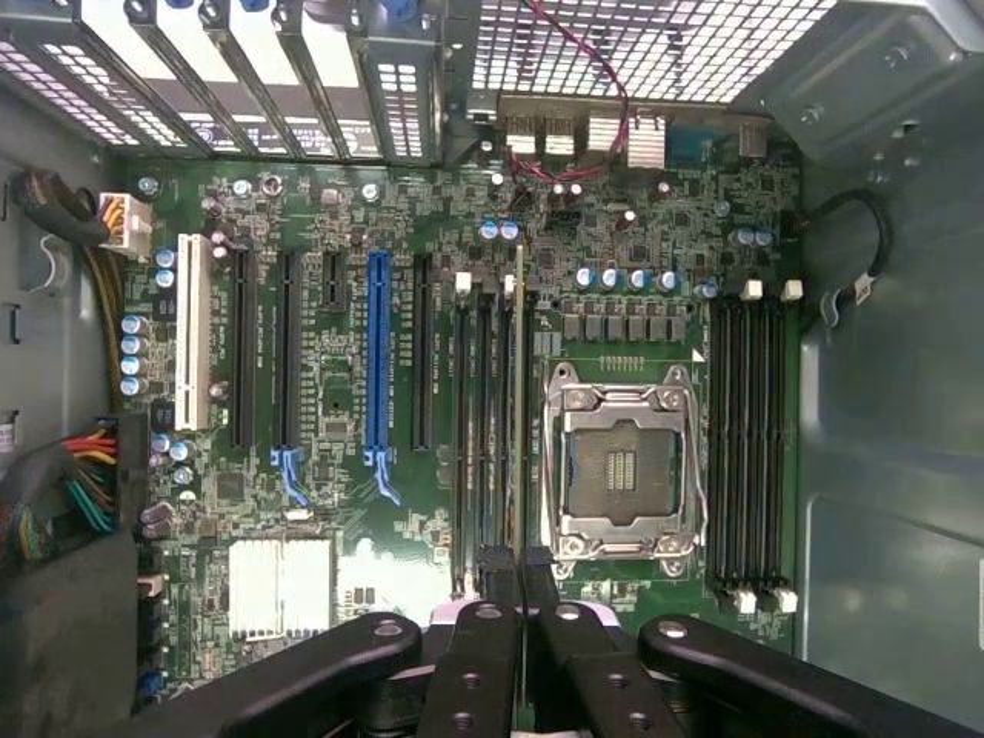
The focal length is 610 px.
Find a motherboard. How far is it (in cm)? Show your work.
Location: (394, 369)
Edge pixels: (151, 427), (795, 397)
Apparent size = sqrt((795 - 151)**2 + (427 - 397)**2) = 645 px
True size ~ 30.5 cm
Depth = focal length * true size / apparent size = 610 * 30.5 / 645 = 28.8 cm
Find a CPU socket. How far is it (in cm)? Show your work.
Location: (620, 469)
Edge pixels: (624, 385), (624, 558)
Apparent size = 558 - 385 = 173 px
True size ~ 8.3 cm
Depth = focal length * true size / apparent size = 610 * 8.3 / 173 = 29.3 cm
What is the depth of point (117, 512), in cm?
25.0
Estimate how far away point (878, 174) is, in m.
0.245
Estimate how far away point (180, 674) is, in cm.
27.6
